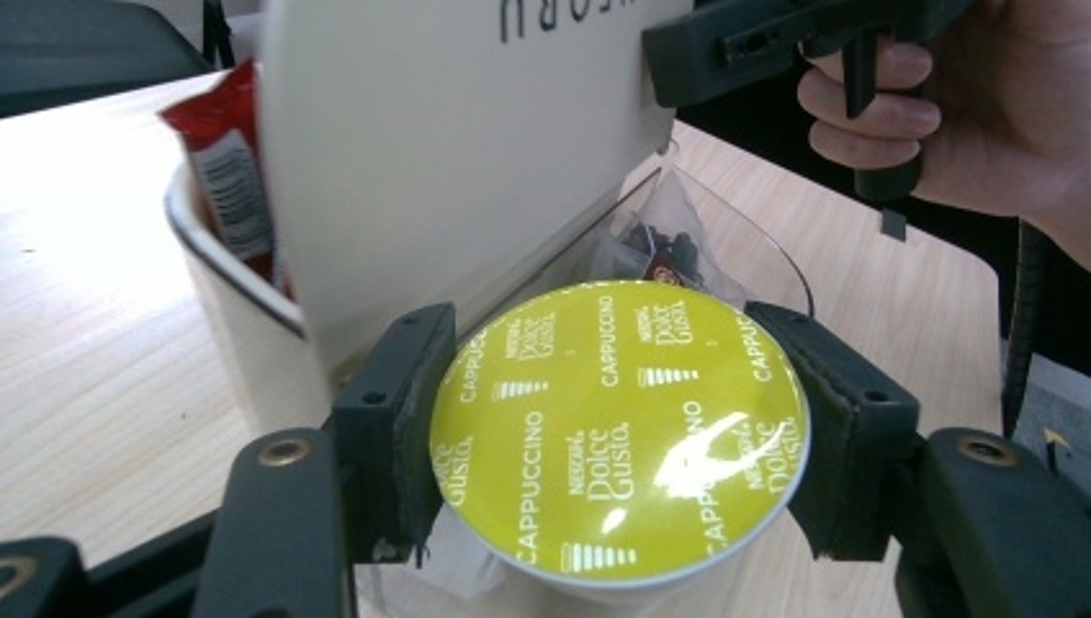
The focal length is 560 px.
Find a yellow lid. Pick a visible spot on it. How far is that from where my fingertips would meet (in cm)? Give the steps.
Where the fingertips would meet: pixel (593, 346), depth ≈ 11.4 cm
Yellow lid: pixel (623, 431), depth ≈ 7.4 cm
Ahead = object depth − fingertip depth = 7.4 − 11.4 = -4.0 cm
Right of the fingertips ≈ 0.1 cm
Down from the fingertips ≈ 0.9 cm
Total distance = √(ahead² + right² + down²) = √((-4.0)² + 0.1² + 0.9²) = 4.1 cm
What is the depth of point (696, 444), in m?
0.072
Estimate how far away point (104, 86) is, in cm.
84.6
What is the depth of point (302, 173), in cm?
8.3
